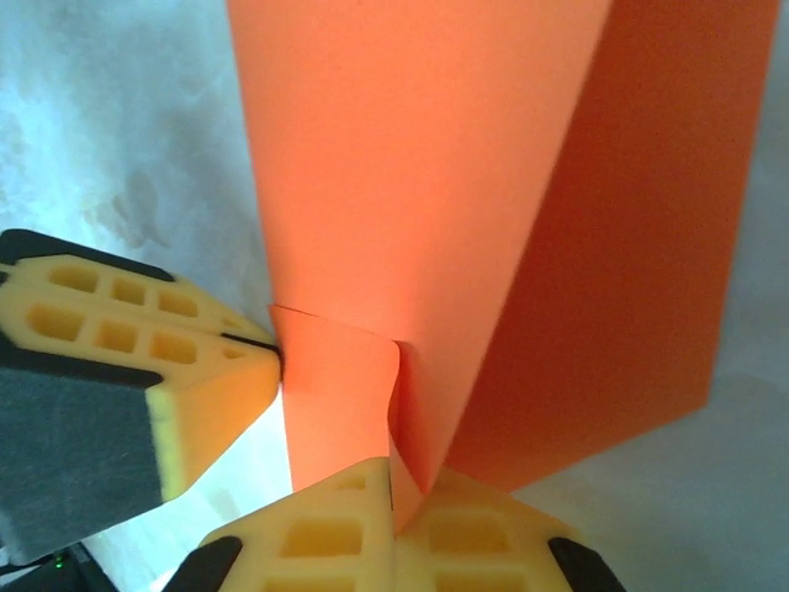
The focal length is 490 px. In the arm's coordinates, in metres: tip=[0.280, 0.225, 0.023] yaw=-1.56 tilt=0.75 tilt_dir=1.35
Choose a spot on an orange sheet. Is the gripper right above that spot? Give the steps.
Orange sheet: at (414, 138)
Going straight down, the gripper lands at: (433, 458)
Error right in the image ≈ -0.008 m
Error up in the image ≈ 0.064 m
Image right, in the arm's axes = (cos(yaw), sin(yaw)) = (cos(-1.56), sin(-1.56)) = (0.011, -1.000)
Image up, in the arm's axes = (-sin(yaw), cos(yaw)) = (1.000, 0.011)
Move = error right * image right + error up * image up = -0.008 * (0.011, -1.000) + 0.064 * (1.000, 0.011) = (0.064, 0.009) m
New position = tip + move = (0.280, 0.225) + (0.064, 0.009) = (0.344, 0.234) m
Distance to move = sqrt(0.064^2 + 0.009^2) = 0.065 m
Lined up (within 0.02 m)? 0.065 >= 0.02, so no
